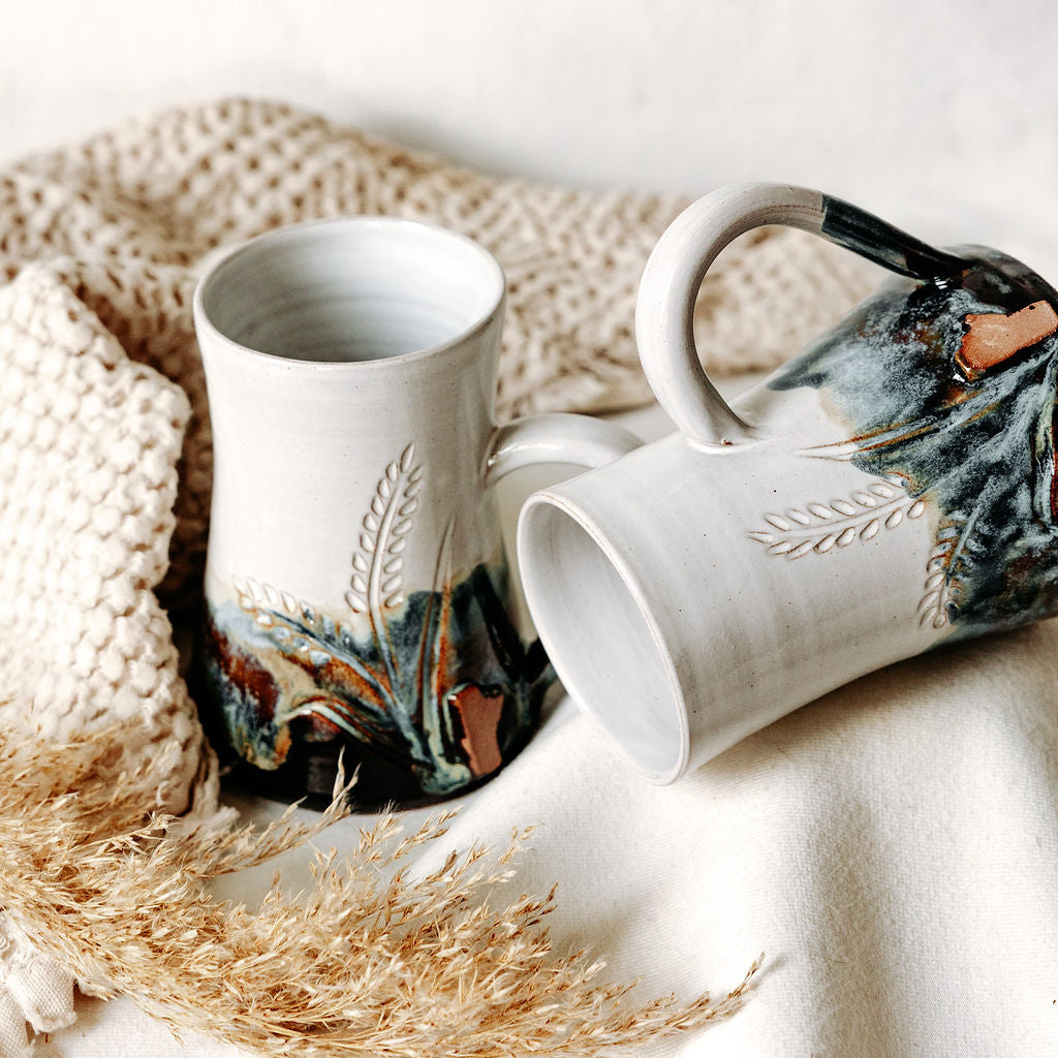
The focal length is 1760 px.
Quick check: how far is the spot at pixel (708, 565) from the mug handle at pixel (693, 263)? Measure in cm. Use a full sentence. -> The direct distance between the spot at pixel (708, 565) and the mug handle at pixel (693, 263) works out to 6.8 cm.
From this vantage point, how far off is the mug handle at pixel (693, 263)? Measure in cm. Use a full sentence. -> The distance from the camera to the mug handle at pixel (693, 263) is 39.8 cm.
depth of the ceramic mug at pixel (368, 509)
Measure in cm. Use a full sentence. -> Seen from the camera, the ceramic mug at pixel (368, 509) lies at a depth of 43.2 cm.
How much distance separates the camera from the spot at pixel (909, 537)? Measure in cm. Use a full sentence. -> In camera coordinates, the spot at pixel (909, 537) has a depth of 40.8 cm.
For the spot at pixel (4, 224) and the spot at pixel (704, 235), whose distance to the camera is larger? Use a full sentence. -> Between the spot at pixel (4, 224) and the spot at pixel (704, 235), the greater distance from the camera belongs to the spot at pixel (4, 224).
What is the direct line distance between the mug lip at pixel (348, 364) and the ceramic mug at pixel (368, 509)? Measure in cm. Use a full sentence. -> Measured point to point, the mug lip at pixel (348, 364) and the ceramic mug at pixel (368, 509) are 4.1 cm apart.
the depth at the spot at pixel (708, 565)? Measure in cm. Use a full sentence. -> In this image, the depth of the spot at pixel (708, 565) is roughly 39.6 cm.
